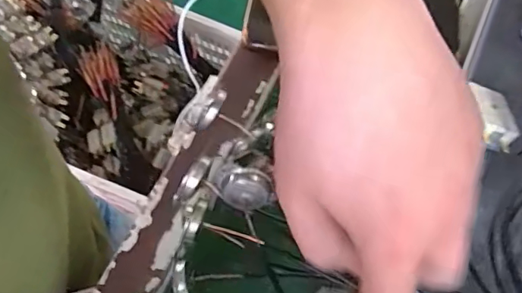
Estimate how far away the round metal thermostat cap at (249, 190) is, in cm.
26.5
